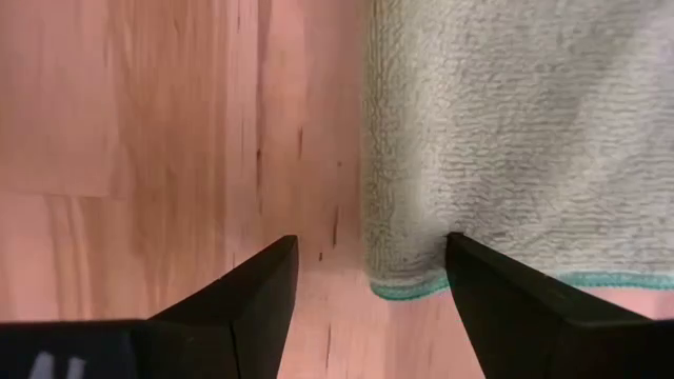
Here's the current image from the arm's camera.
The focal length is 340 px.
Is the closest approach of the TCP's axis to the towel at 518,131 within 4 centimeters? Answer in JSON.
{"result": false}
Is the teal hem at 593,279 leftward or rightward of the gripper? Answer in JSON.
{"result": "right"}
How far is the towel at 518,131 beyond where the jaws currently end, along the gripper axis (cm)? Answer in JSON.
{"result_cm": 0.8}
